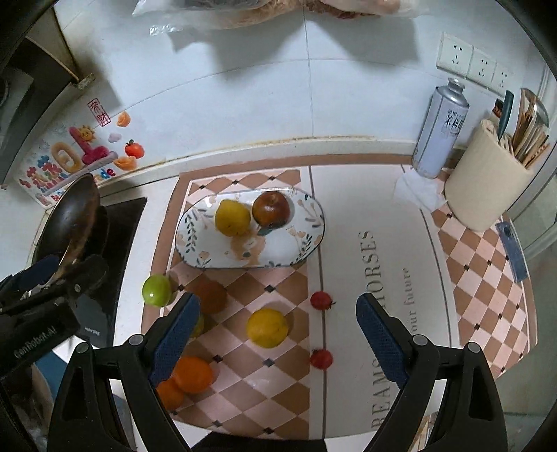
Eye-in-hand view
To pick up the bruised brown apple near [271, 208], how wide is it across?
2.5 inches

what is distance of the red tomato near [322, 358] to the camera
10.1 inches

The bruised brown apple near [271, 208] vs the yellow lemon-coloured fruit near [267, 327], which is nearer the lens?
the yellow lemon-coloured fruit

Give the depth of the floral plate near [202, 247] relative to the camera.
15.3 inches

